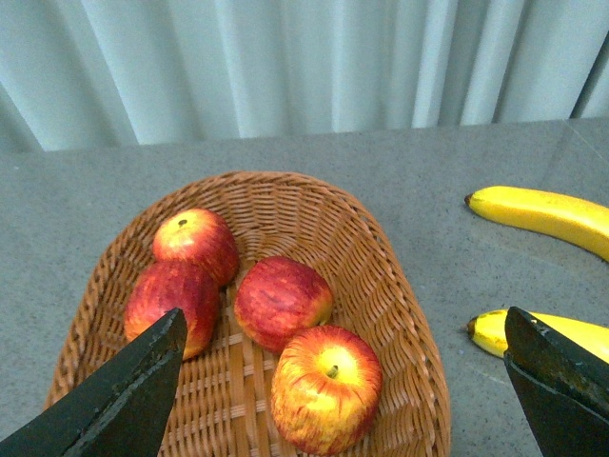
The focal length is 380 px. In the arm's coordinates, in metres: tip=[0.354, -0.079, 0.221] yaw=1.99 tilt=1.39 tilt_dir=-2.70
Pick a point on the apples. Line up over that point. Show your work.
Apples: pixel (325, 386)
Going straight down, the gripper lands: below the image
Error right in the image ~ -0.002 m
Error up in the image ~ 0.044 m
Image right, in the arm's axes = (cos(yaw), sin(yaw)) = (cos(1.99), sin(1.99)) = (-0.407, 0.913)
Image up, in the arm's axes = (-sin(yaw), cos(yaw)) = (-0.913, -0.407)
Move = error right * image right + error up * image up = -0.002 * (-0.407, 0.913) + 0.044 * (-0.913, -0.407) = (-0.039, -0.020) m
Goal = tip + move = (0.354, -0.079) + (-0.039, -0.020) = (0.315, -0.099) m
Distance to move = sqrt((-0.039)**2 + (-0.020)**2) = 0.044 m
Lined up before the move (within 0.02 m)? 0.044 >= 0.02, so no
